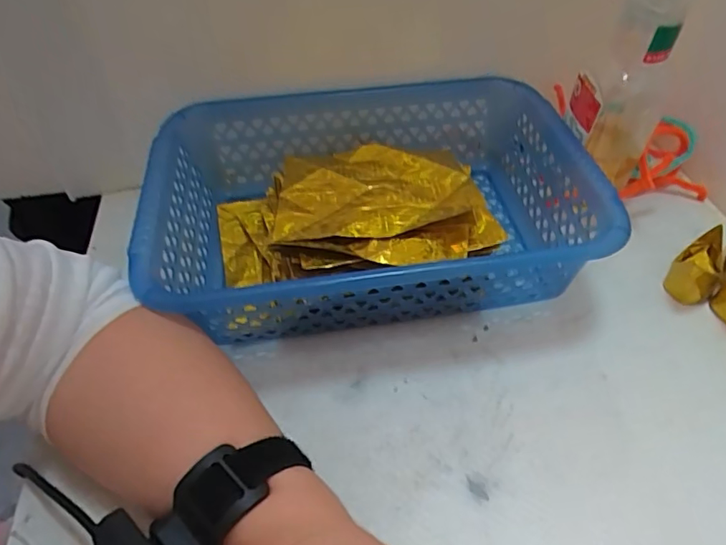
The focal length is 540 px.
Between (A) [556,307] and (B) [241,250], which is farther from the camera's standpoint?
(B) [241,250]

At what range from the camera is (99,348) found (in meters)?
0.306

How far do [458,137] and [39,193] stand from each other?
15.51 inches

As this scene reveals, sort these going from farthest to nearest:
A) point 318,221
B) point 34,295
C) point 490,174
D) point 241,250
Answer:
point 490,174
point 241,250
point 318,221
point 34,295

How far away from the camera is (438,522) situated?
306 millimetres

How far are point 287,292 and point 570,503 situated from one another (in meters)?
0.208

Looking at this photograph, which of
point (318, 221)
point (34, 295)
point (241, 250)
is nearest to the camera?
point (34, 295)

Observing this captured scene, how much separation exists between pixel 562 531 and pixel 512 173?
32.0 centimetres

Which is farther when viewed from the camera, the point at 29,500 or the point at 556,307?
the point at 556,307

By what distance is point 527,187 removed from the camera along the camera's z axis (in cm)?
46.7

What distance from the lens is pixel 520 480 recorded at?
0.318 meters

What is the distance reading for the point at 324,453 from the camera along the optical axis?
1.104 feet

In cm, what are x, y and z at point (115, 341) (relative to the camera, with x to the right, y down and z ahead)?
(-13.9, 3.9, 30.8)

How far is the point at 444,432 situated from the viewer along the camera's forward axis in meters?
0.344

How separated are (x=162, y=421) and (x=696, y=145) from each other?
20.77 inches

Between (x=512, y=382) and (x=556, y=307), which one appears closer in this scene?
(x=512, y=382)

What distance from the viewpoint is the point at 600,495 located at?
0.309m

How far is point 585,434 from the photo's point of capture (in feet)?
1.103

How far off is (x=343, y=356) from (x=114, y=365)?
0.152m

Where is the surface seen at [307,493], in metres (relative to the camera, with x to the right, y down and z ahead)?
(-0.027, 0.106, 0.259)

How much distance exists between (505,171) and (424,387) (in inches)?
9.45

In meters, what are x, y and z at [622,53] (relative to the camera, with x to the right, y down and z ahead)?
(0.195, -0.164, 0.392)

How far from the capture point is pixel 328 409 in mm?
362
